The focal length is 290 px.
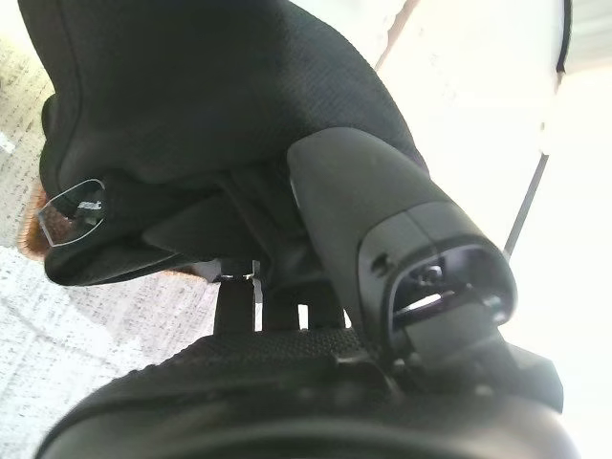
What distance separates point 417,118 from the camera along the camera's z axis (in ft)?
4.893

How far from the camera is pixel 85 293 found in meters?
0.671

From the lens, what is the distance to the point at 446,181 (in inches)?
68.57

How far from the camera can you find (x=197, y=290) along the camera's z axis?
2.714ft

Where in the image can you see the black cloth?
[191,106]
